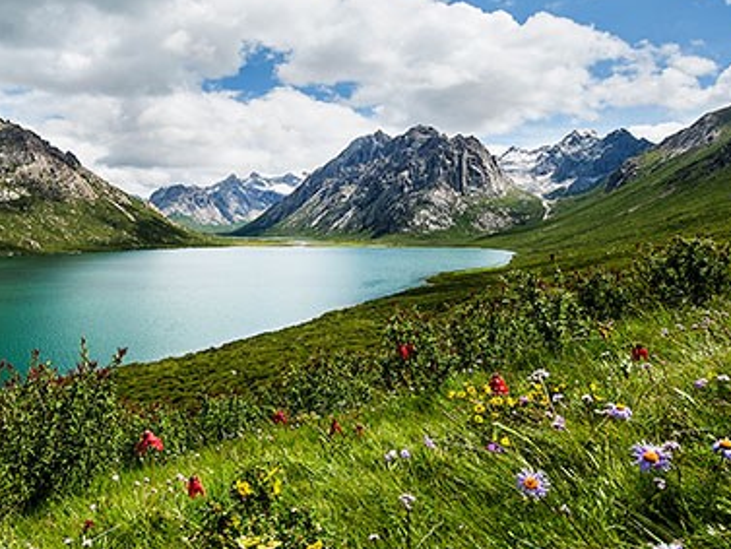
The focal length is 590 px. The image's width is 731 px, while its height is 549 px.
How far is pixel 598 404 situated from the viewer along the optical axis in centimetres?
517

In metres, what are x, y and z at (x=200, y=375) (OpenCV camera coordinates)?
(-22.50, 13.50, 76.86)

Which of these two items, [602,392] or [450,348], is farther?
[450,348]

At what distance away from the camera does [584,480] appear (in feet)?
11.8

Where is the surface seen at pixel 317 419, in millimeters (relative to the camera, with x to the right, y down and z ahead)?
(-856, 2236, 9329)

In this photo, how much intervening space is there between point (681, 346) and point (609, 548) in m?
5.09

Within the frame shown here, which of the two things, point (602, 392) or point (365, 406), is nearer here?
point (602, 392)

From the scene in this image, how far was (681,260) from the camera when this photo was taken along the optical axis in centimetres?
2224

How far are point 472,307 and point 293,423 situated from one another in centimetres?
1274

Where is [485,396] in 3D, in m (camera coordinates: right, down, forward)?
(1.13, 1.24, 6.60)

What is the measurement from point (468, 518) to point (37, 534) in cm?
503

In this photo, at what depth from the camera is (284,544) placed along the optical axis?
2475 millimetres

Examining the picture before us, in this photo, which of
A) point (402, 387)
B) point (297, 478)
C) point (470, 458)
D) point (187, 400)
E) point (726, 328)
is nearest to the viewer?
point (470, 458)

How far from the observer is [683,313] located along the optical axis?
1046cm

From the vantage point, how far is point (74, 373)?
37.5 ft

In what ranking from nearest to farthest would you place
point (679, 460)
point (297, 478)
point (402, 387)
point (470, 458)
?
point (679, 460), point (470, 458), point (297, 478), point (402, 387)

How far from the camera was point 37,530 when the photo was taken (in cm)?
632

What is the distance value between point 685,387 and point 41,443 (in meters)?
9.24

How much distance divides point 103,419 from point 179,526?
20.9 ft

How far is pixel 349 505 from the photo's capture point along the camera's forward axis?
445 centimetres

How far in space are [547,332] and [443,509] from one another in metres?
11.1

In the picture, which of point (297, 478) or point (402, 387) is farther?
point (402, 387)

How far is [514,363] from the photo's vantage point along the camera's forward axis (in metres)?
9.22
